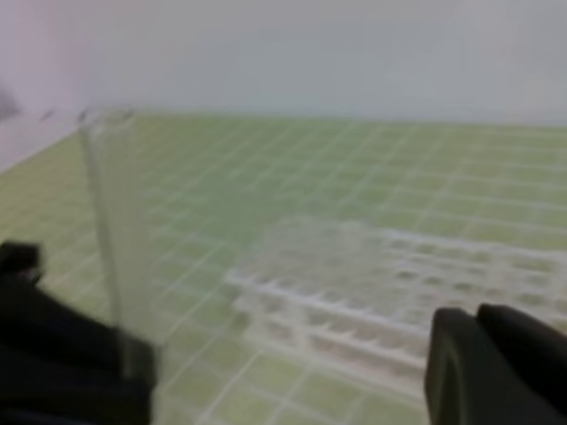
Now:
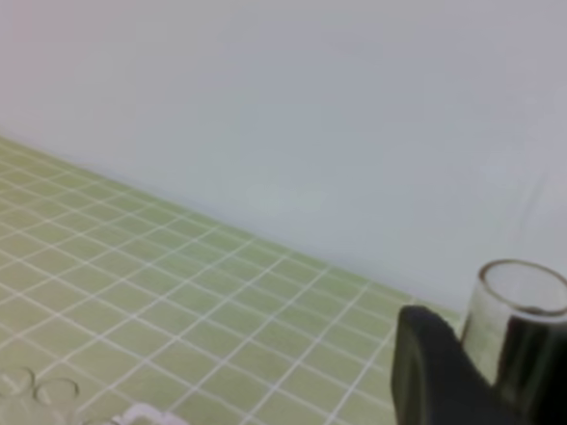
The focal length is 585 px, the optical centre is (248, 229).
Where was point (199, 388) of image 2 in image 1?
[337, 222]
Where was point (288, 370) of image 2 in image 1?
[400, 198]
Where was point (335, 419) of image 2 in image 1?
[436, 216]
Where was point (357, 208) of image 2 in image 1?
[435, 71]
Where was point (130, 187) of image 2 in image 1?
[260, 118]
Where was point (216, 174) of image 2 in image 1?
[320, 85]
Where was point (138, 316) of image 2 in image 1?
[287, 195]
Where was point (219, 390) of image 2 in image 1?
[352, 220]
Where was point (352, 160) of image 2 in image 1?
[419, 34]
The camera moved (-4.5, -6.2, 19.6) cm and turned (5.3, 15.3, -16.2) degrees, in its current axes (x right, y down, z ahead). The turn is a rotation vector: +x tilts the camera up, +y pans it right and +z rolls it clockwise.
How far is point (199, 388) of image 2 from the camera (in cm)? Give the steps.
Same point in image 1: (337, 222)
Lens distortion: small
Without the rotation = (337, 222) rotated by (-5.3, -15.3, 16.2) degrees = (173, 279)
Shift in y = 279 - 388 = -109 px
Pixels from centre = 279 - 229 = 50 px
Depth = (focal length * move down - pixels from centre * move ahead) / shift = (585 * (-6.2) - 50 * 19.6) / (-109) = (-3627 - 980) / (-109) = -4607 / (-109) = 42.3 cm
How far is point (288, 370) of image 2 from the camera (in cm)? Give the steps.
Same point in image 1: (400, 198)
Lens distortion: small
Without the rotation = (400, 198) rotated by (-5.3, -15.3, 16.2) degrees = (238, 273)
Shift in y = 273 - 370 = -97 px
Pixels from centre = 273 - 229 = 44 px
Depth = (focal length * move down - pixels from centre * move ahead) / shift = (585 * (-6.2) - 44 * 19.6) / (-97) = (-3627 - 862.4) / (-97) = -4489.4 / (-97) = 46.3 cm
